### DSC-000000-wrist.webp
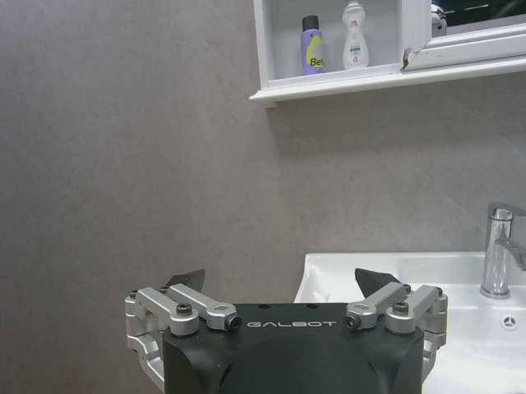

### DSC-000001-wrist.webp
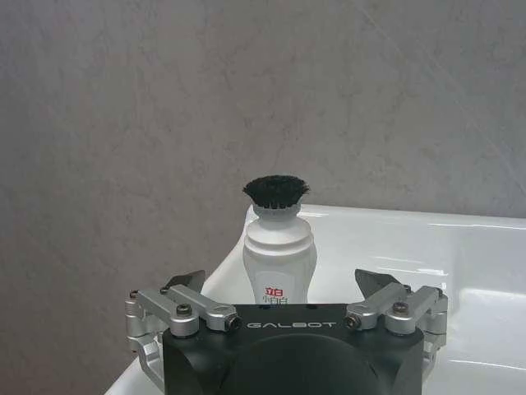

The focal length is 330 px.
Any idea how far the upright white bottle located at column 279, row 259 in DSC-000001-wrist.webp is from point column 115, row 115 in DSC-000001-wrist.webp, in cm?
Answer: 35.1 centimeters
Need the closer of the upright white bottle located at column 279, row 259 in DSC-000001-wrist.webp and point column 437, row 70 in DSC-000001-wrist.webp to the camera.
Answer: The upright white bottle located at column 279, row 259 in DSC-000001-wrist.webp
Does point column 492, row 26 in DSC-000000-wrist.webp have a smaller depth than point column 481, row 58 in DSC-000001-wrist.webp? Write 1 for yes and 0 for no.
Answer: 0
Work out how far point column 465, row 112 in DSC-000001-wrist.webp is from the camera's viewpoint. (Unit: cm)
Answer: 29.4 centimeters
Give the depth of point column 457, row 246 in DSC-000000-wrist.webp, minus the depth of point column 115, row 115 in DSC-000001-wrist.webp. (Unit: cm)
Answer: 30.5 centimeters
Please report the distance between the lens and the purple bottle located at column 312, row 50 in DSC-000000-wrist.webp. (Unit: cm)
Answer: 65.6 centimeters
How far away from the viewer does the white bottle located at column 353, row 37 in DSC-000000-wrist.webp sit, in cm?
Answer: 62.4 centimeters
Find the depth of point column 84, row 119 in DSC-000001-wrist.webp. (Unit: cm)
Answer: 43.3 centimeters
